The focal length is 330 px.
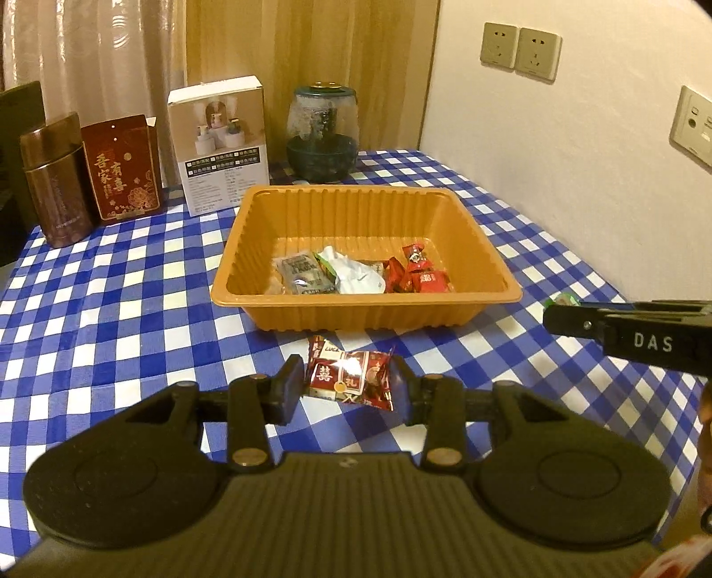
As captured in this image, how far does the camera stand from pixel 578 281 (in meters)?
0.40

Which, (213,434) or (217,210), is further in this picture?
(217,210)

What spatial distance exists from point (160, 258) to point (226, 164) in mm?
166

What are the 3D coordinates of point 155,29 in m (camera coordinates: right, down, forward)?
(-0.749, -0.982, 0.840)

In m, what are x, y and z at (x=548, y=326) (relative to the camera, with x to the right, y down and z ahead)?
(0.127, 0.029, 0.181)

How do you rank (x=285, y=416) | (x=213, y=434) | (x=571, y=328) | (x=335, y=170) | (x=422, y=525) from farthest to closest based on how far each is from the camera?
(x=335, y=170)
(x=213, y=434)
(x=571, y=328)
(x=285, y=416)
(x=422, y=525)

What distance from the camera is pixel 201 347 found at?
0.29 metres

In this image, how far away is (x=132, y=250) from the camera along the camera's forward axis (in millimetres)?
392

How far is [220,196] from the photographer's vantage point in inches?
18.55

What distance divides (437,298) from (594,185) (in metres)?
0.37

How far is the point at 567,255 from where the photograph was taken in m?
0.45

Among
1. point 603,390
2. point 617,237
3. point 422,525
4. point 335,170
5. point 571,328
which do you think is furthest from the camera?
point 335,170

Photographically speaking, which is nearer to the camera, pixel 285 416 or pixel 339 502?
pixel 339 502

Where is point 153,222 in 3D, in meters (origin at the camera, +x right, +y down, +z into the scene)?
(-0.301, -0.090, 0.447)

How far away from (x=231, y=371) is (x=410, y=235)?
0.29m

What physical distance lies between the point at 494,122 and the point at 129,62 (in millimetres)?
1308

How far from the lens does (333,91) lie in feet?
1.56

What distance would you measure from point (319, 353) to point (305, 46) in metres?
0.57

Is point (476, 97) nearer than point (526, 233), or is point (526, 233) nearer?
point (526, 233)

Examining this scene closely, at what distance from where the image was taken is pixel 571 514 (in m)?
0.04

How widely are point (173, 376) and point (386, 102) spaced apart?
0.65m

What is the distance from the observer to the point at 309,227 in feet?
1.41

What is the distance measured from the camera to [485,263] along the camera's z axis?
1.076ft
